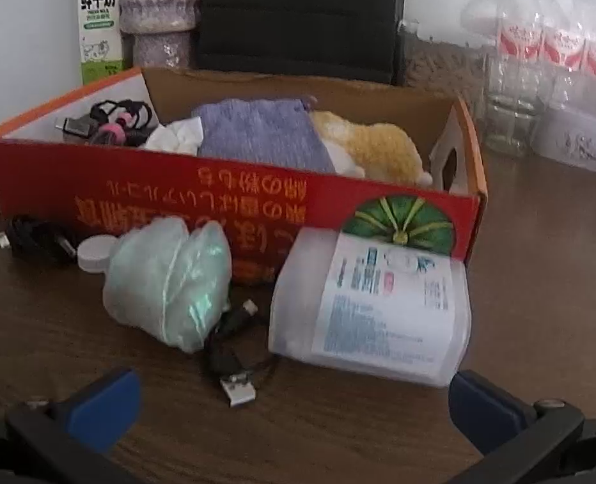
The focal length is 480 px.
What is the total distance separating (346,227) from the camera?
24.4 centimetres

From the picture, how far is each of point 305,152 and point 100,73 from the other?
1.719 feet

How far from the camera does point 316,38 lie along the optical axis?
55.0 cm

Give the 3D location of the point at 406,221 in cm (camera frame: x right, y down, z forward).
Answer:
(5.4, -1.0, 23.4)

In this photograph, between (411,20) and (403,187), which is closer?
(403,187)

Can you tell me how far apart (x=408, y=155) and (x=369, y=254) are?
6.06 inches

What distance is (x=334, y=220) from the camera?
24.4cm

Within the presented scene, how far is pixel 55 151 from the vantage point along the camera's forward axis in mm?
264

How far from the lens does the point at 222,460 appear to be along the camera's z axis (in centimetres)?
17.0

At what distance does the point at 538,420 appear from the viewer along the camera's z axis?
0.264ft

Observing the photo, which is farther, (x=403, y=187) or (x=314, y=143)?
(x=314, y=143)

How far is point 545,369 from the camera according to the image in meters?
0.218

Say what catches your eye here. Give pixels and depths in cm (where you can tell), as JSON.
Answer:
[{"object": "red box", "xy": [231, 208], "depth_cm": 25.6}, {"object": "clear tub", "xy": [369, 314]}]

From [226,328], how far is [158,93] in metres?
0.342

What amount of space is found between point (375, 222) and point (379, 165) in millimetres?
114

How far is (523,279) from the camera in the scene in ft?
0.948

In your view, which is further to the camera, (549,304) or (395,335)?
(549,304)

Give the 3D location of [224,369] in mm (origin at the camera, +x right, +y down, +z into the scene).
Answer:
(-32, 56, 203)
